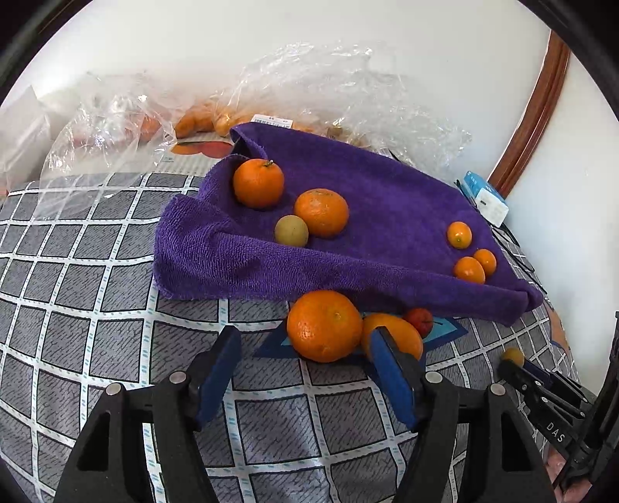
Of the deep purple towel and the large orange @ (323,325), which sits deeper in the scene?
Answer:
deep purple towel
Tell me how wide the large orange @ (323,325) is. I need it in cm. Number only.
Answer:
3.8
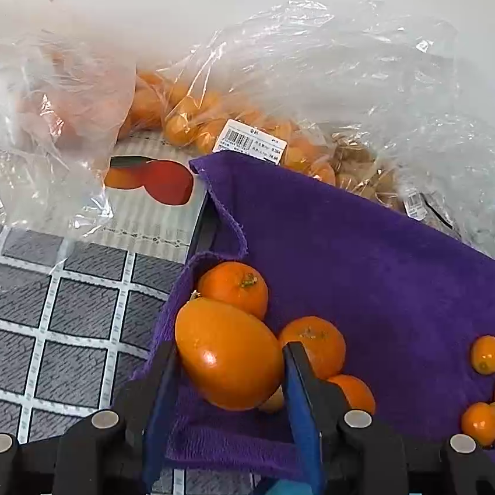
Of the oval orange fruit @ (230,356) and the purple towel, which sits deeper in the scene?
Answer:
purple towel
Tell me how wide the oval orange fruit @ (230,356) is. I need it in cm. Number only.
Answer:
2.9
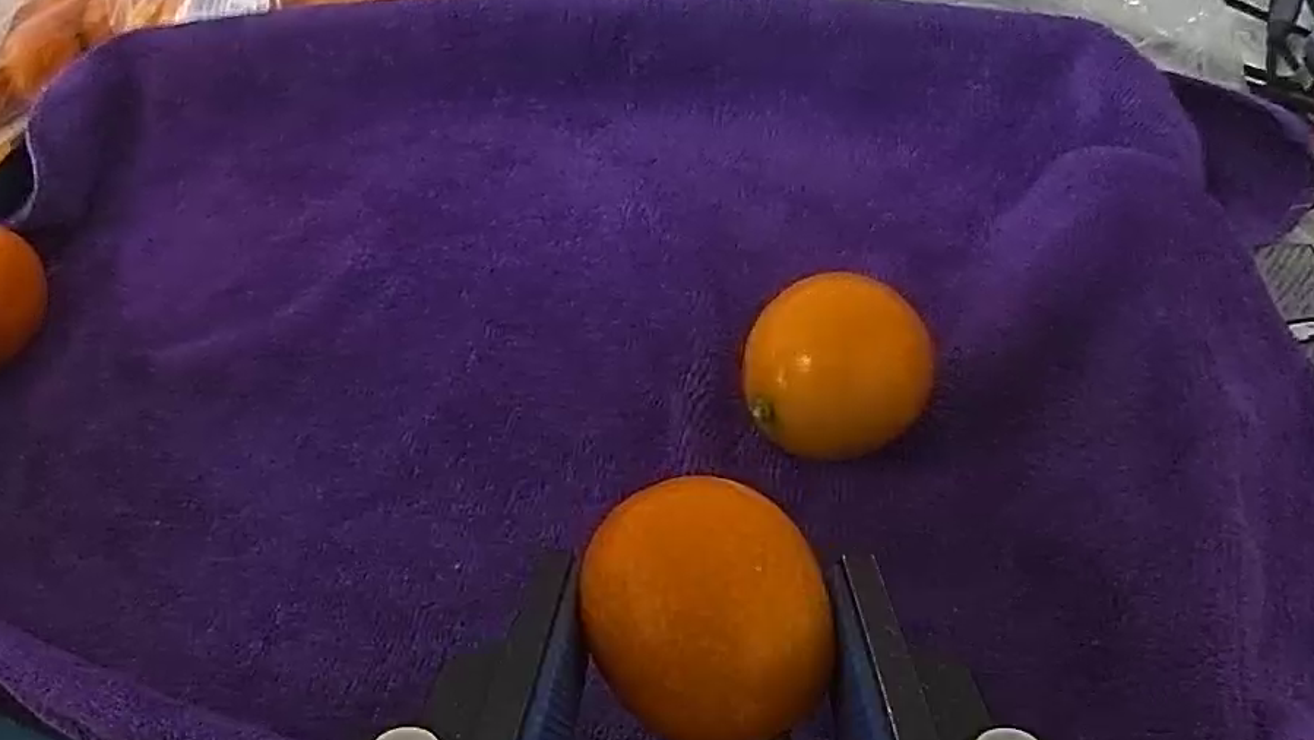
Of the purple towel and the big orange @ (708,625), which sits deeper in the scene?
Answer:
purple towel
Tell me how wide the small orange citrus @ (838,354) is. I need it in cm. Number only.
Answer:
3.3
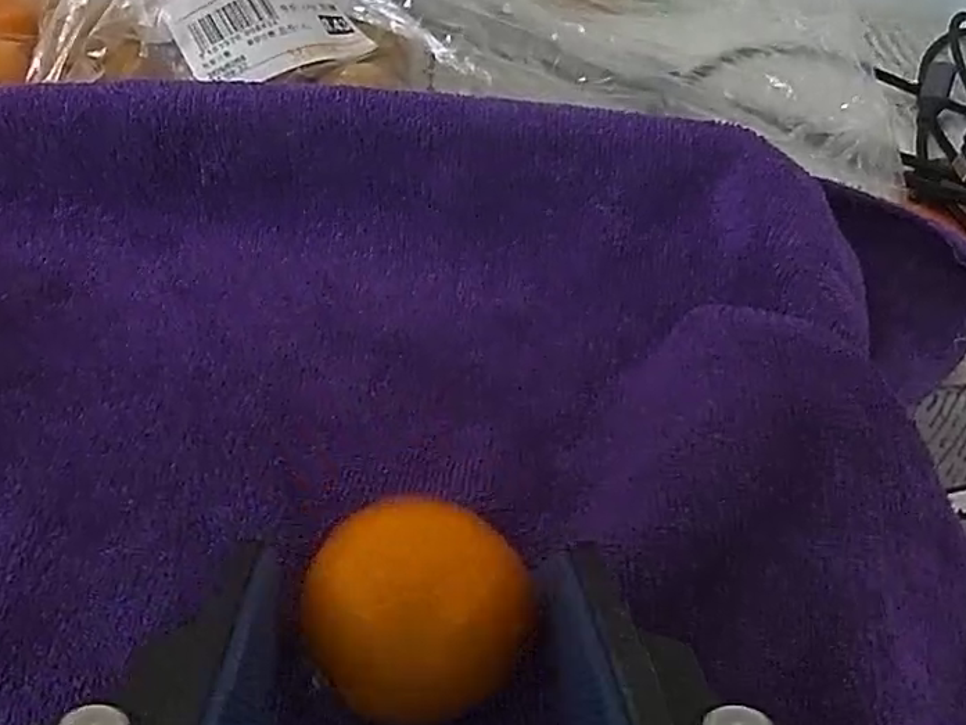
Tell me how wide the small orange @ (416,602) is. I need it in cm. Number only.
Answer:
3.1
